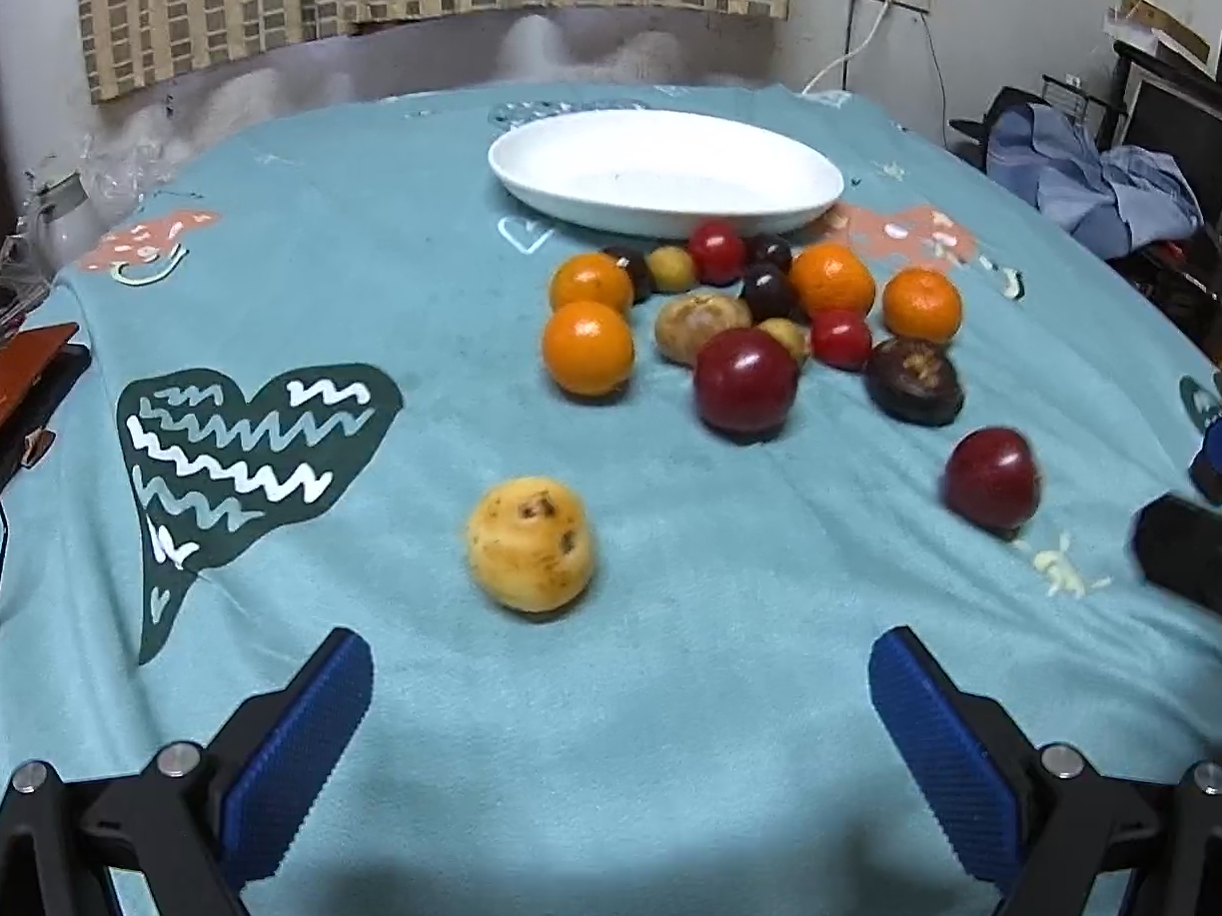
Would the lone red plum be on the right or left hand side of a person facing the camera head-on?
[1] right
[2] left
[2] left
Does the right half of the photo contain less or more of the lone red plum than the left half?
[1] less
[2] more
[2] more
